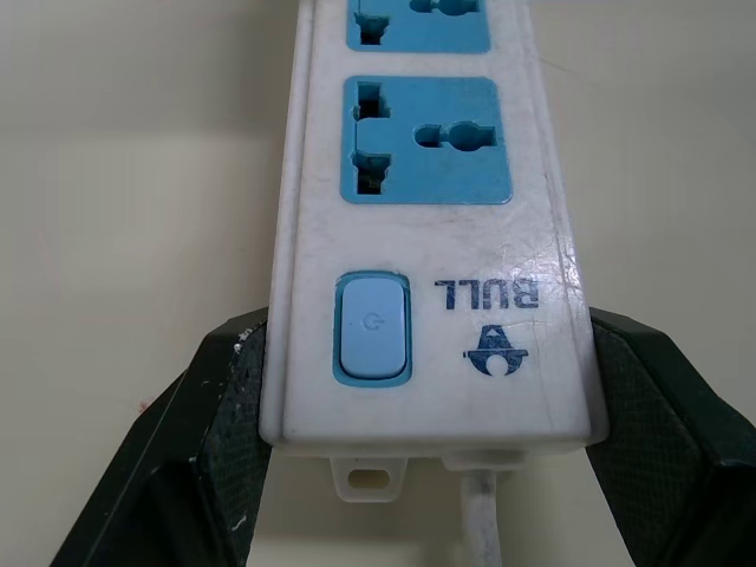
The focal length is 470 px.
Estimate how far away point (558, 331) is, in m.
0.078
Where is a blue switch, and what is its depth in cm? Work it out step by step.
Location: (373, 301)
Endpoints: (373, 273), (373, 379)
Size in the image = 379 - 273 = 106 px
Actual size ≈ 1.8 cm
Depth = focal length * actual size / size in the image = 470 * 1.8 / 106 = 8.0 cm
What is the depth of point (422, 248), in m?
0.085
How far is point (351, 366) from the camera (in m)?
0.076
